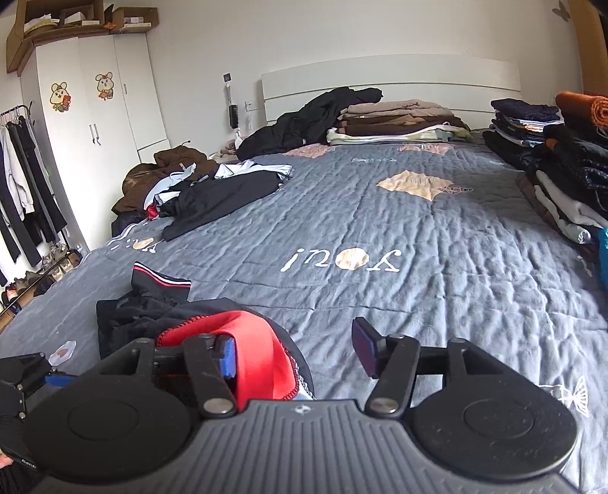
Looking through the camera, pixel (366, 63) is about 1.39 metres away.
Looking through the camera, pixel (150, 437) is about 0.04 metres away.
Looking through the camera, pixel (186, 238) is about 0.66 metres away.
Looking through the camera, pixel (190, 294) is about 0.46 metres away.
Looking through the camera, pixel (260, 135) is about 1.49 metres away.
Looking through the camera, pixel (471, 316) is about 0.31 metres away.
